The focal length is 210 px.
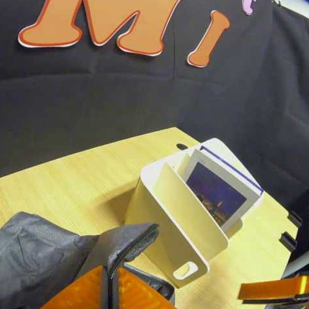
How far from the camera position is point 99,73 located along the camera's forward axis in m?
0.48

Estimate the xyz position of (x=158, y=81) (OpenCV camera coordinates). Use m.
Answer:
(0.026, -0.286, 0.681)

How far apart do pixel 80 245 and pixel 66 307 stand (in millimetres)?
349

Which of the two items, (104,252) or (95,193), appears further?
(95,193)

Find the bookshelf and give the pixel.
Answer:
[174, 230]

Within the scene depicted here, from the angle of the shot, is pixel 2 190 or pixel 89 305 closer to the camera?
pixel 89 305

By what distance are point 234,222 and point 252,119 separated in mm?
1039

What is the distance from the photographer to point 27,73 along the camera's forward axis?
0.33 metres

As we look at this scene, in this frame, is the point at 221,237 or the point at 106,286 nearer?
the point at 106,286

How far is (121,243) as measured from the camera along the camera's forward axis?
6.14 inches

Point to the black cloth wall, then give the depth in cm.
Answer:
(80, 107), 52.4 cm

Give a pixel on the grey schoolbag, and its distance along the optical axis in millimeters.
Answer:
[16, 269], 274 millimeters

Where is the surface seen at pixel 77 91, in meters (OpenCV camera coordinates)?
(-0.181, -0.186, 0.473)

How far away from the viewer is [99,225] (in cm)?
47.2

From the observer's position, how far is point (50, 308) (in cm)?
6.7

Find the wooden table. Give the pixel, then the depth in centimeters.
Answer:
(54,191), 51.4 centimeters

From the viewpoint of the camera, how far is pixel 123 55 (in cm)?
48.1

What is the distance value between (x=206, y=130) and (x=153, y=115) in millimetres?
610

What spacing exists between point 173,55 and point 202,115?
2.037ft

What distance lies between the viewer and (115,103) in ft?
2.03

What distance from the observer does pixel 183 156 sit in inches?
20.70
